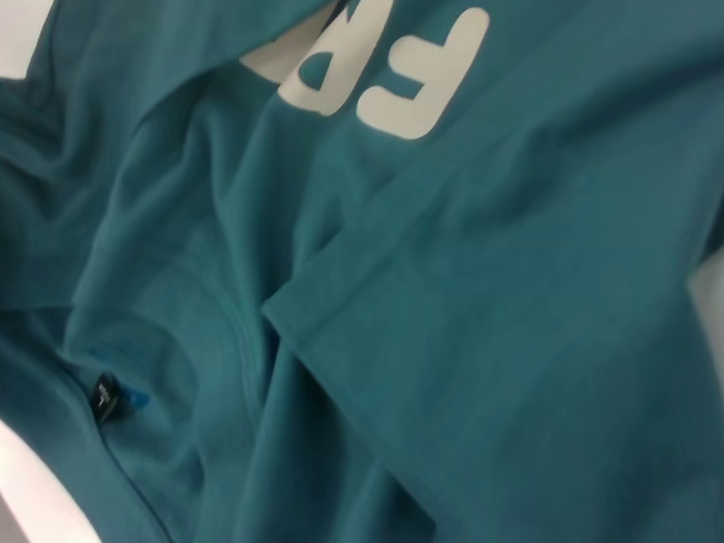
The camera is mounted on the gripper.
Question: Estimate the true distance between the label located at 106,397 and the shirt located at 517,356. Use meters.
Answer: 0.171m

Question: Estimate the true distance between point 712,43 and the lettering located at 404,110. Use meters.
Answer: 0.098m

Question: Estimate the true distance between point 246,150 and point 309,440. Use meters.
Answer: 0.104m

